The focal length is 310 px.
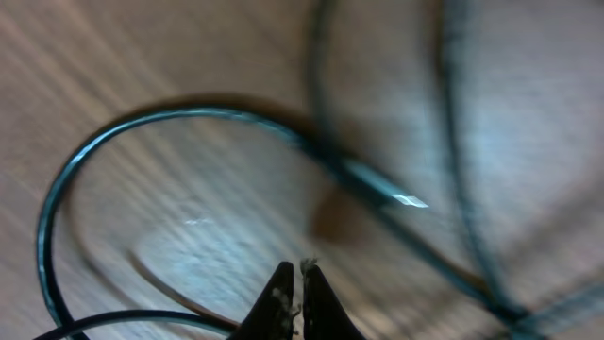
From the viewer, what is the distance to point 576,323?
11.0cm

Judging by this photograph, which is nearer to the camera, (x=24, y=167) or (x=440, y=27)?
(x=440, y=27)

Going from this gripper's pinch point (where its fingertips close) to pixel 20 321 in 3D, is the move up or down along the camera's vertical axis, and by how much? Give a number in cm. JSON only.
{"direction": "down", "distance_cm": 3.5}

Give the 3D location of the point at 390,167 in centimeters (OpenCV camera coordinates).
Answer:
(2.8, -0.1, 10.0)

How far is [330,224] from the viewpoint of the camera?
0.354 ft

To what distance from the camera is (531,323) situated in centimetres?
11.2

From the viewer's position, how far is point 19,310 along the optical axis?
13.7 centimetres

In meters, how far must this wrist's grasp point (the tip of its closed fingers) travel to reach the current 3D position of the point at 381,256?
0.03

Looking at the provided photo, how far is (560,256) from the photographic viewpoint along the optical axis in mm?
103

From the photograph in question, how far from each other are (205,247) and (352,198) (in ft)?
0.19

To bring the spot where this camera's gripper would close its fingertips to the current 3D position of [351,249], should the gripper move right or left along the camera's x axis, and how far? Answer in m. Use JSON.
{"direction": "right", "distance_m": 0.018}

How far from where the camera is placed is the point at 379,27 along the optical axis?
0.288ft

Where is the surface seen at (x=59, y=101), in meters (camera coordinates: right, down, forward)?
(-0.084, -0.024, 0.105)

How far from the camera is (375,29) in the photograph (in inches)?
3.47

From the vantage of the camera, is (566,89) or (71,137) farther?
(71,137)

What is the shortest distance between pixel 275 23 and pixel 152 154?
6.1cm

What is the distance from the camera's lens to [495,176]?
0.10 metres

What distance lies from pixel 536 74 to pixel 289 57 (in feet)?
0.24

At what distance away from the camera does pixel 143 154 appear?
0.11 m

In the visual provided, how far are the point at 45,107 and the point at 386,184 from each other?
0.12 metres

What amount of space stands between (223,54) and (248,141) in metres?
0.03

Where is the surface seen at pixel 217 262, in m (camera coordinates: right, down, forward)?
(-0.033, 0.035, 0.118)

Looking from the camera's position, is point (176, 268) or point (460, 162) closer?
point (460, 162)

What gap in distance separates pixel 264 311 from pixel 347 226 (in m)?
0.05

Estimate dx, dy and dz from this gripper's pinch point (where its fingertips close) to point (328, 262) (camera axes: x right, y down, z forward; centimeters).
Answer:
(1.0, 0.0, 1.7)
